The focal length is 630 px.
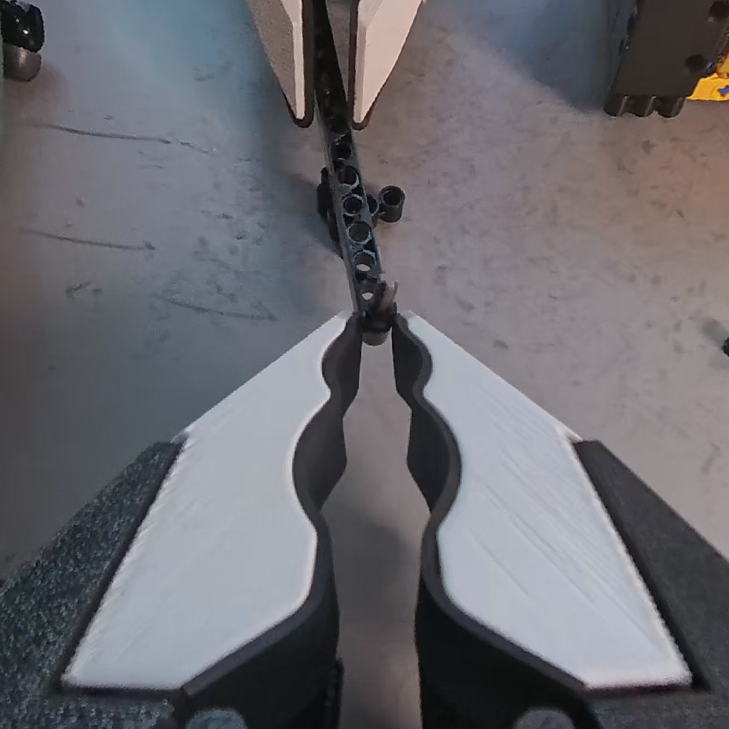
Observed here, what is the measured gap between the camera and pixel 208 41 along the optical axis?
8.38 inches

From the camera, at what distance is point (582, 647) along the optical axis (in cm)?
6.5

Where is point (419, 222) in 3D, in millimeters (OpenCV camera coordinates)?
(18, -42, 191)

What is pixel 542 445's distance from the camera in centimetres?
9.4

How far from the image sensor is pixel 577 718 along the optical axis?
6.0 centimetres

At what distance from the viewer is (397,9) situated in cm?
16.0

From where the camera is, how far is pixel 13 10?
19.4cm

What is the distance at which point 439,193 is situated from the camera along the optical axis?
195 millimetres

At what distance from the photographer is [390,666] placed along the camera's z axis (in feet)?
0.481

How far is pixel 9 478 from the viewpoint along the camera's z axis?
0.160 metres
